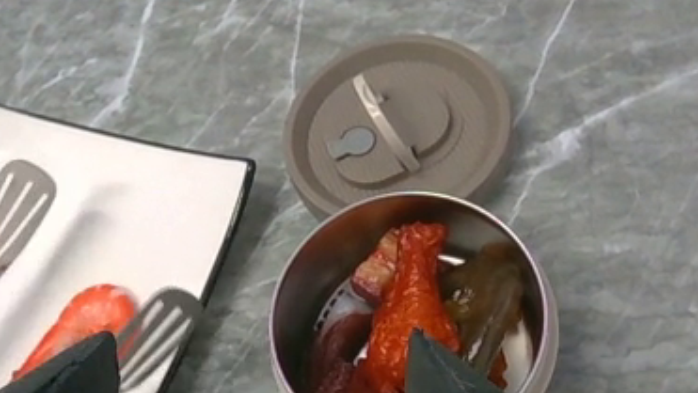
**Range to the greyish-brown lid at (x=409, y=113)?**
Approximately 37.7 centimetres

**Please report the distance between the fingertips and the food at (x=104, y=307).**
Approximately 24.1 centimetres

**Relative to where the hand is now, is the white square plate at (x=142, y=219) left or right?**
Left

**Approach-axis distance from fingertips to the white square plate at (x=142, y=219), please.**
Approximately 18.9 centimetres

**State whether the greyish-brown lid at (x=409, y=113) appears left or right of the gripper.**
Right

